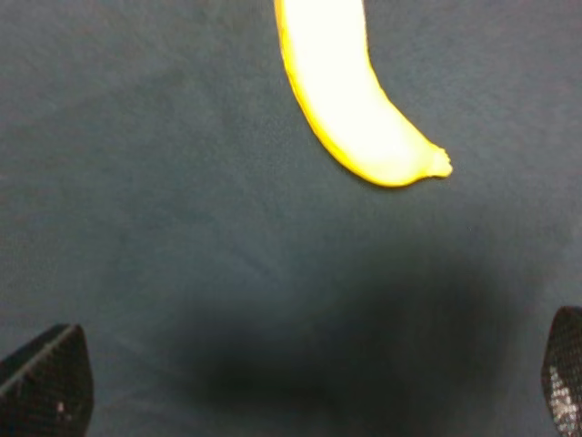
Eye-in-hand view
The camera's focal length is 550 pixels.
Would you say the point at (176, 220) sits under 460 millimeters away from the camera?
Yes.

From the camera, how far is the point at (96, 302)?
Roughly 237 millimeters from the viewpoint.

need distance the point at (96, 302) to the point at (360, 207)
Straight line: 122 millimeters.

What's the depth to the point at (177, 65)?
I'd estimate 225 millimeters.

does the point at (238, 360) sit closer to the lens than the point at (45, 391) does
No.

